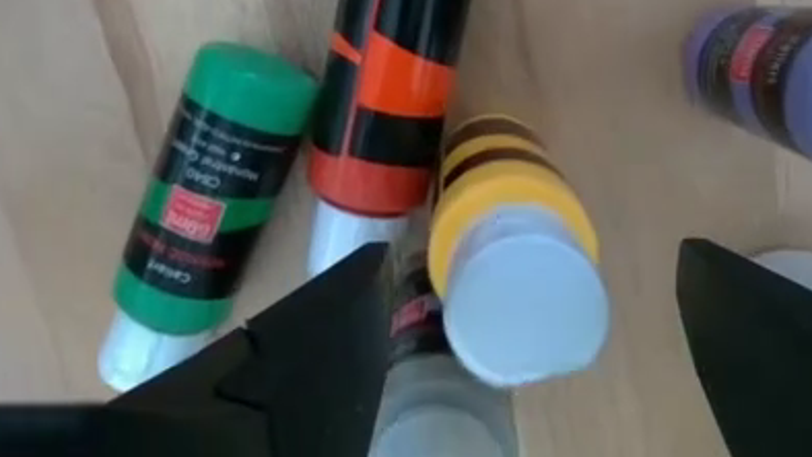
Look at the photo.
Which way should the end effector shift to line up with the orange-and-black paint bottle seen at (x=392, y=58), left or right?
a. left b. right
a.
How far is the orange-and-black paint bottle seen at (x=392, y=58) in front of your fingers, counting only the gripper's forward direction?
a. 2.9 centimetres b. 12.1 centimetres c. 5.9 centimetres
c.
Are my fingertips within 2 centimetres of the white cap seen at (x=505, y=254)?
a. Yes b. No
a.
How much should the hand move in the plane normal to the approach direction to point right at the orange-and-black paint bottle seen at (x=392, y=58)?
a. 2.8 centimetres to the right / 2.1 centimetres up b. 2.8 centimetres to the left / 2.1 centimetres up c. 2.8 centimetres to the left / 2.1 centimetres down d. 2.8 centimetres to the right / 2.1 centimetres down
b.
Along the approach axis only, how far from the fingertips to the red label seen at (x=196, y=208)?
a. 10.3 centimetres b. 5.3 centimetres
b.
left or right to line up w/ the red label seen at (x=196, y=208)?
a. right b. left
b.
